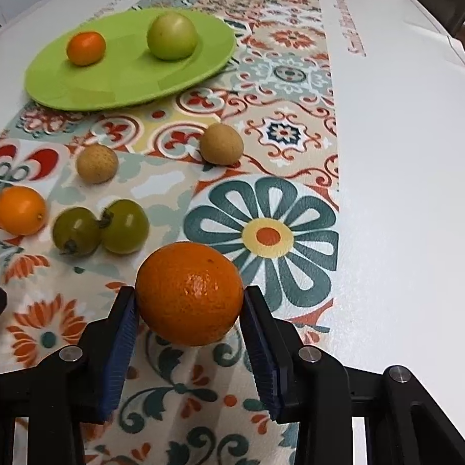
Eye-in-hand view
Operator: is a 20 mm opening between the fingers wide enough for the orange at (189,288)? Answer yes or no.
Robot: No
Operator: in terms of distance from the camera, is the green fruit at (123,223) farther or closer than the green plate at (129,76)?
Robot: closer
Operator: If the orange at (189,288) were pushed to the green plate at (129,76), would it move closer to the viewer or farther from the viewer?
Robot: farther
Operator: Tell me whether the green plate at (129,76) needs to go down or up in the image to reach the orange at (189,288).
Robot: down
Operator: On screen, is the green fruit at (123,223) positioned down or up compared with the green plate at (129,76)?
Robot: down
Operator: So the gripper opens to 10 mm. Is the green fruit at (123,223) narrow enough for it? Answer yes or no.
Robot: No
Operator: Without touching the camera, which way should the green fruit at (123,223) be moved sideways so that it's centred horizontally in the frame?
Robot: right
